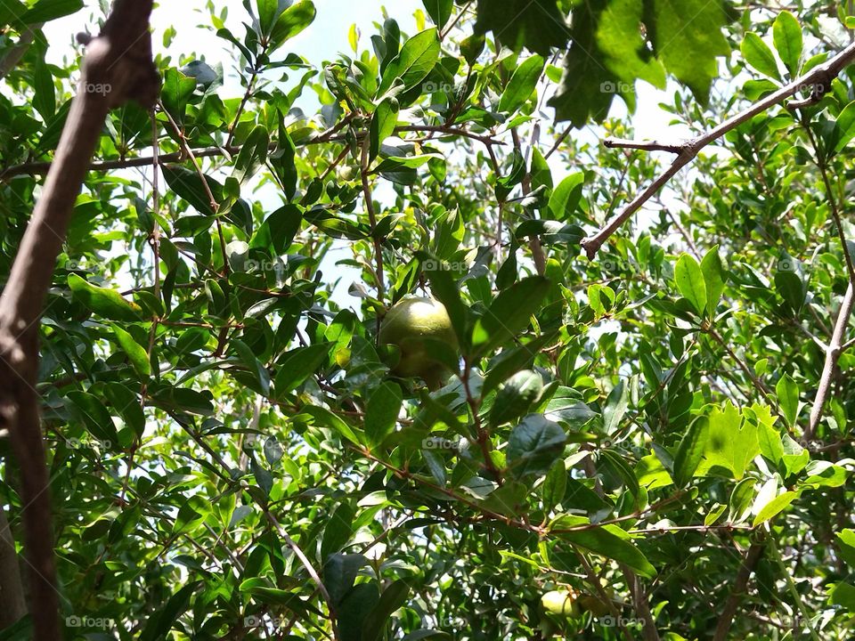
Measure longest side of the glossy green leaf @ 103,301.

My estimate is 5.9 cm.

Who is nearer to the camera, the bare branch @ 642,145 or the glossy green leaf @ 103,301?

Should be the bare branch.

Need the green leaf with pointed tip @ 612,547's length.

About 6.2 cm, I think.

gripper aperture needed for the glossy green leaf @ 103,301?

The glossy green leaf @ 103,301: about 2.0 cm.

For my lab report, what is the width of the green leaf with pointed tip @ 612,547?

I'd estimate 1.9 cm.

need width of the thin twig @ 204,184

That'd be about 0.3 cm.

